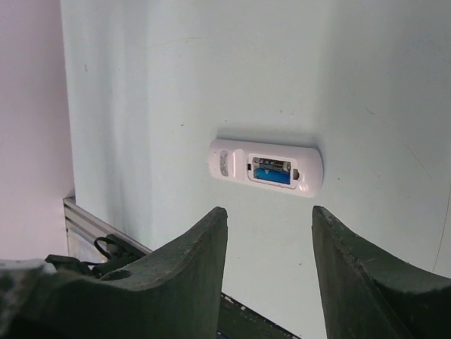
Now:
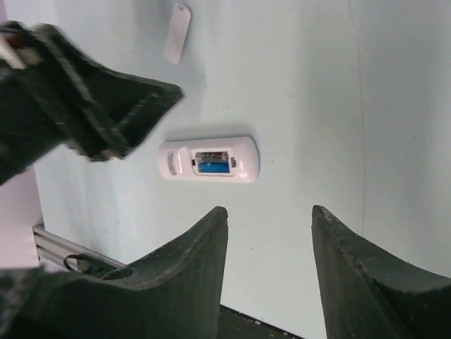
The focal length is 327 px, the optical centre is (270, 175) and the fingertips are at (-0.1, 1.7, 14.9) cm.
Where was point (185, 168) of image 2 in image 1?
[239, 172]
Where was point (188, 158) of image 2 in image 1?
[243, 161]
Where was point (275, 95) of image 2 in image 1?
[354, 109]
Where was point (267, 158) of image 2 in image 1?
[333, 174]
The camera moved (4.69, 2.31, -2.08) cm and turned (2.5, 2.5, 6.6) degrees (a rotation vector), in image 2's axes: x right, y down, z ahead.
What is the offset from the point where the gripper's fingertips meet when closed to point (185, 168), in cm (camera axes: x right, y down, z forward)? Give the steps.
Same point in image 1: (239, 172)
Lens distortion: small
Without the rotation = (239, 172) rotated by (-2.5, -2.5, -6.6) degrees = (225, 191)
Shift in x = 225 - 185 = 40 px
Pixels from centre = 225 - 270 = -45 px
Depth = (focal length · move right - pixels from centre · move ahead) / shift = (327 · 4.69 - (-45) · (-2.08)) / 40 = (1533.63 - 93.6) / 40 = 1440.03 / 40 = 36.0 cm
Right of the camera = (x - centre x) · depth / focal length = (185 - 270) · 36.0 / 327 = -9.4 cm
Down from the camera = (y - centre y) · depth / focal length = (168 - 175) · 36.0 / 327 = -0.8 cm
From the fingertips = (right, down, depth) - fingertips = (-9.4, -0.8, 36.0) - (-0.1, 1.7, 14.9) = (-9.3, -2.5, 21.1) cm
If I closed now, would that point be between the fingertips? no
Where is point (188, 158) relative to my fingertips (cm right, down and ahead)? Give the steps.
Same point in image 1: (243, 161)
Lens distortion: small
Without the rotation = (243, 161) rotated by (-2.5, -2.5, -6.6) degrees = (228, 179)
Shift in x = 228 - 188 = 40 px
Pixels from centre = 228 - 270 = -42 px
Depth = (focal length · move right - pixels from centre · move ahead) / shift = (327 · 4.69 - (-42) · (-2.08)) / 40 = (1533.63 - 87.36) / 40 = 1446.27 / 40 = 36.2 cm
Right of the camera = (x - centre x) · depth / focal length = (188 - 270) · 36.2 / 327 = -9.1 cm
Down from the camera = (y - centre y) · depth / focal length = (158 - 175) · 36.2 / 327 = -1.9 cm
From the fingertips = (right, down, depth) - fingertips = (-9.1, -1.9, 36.2) - (-0.1, 1.7, 14.9) = (-9.0, -3.6, 21.3) cm
If I closed now, would that point be between the fingertips? no
